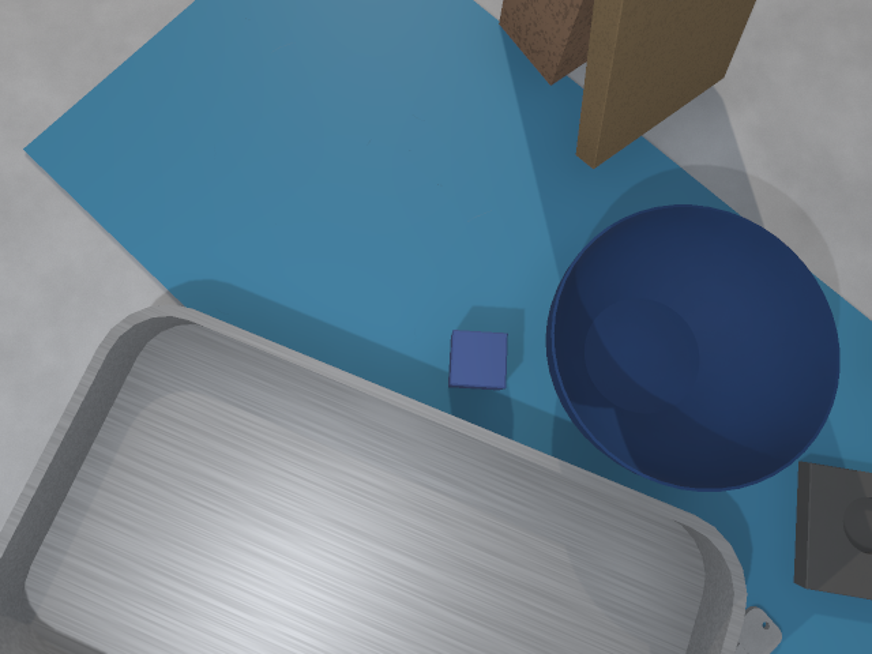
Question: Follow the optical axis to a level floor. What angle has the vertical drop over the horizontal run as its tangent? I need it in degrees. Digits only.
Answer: 81

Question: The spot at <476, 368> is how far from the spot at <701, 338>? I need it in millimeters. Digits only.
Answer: 143

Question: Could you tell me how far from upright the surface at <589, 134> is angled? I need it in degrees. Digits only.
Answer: 0

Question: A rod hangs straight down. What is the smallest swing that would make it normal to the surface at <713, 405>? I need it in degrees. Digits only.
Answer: 43

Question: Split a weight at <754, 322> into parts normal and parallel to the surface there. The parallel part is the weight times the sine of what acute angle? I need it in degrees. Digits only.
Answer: 54

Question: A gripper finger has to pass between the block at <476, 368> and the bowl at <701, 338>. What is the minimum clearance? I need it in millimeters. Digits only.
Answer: 21

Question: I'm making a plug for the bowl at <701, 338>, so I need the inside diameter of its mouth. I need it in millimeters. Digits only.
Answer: 137

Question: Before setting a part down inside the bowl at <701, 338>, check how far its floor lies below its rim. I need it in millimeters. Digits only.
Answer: 60

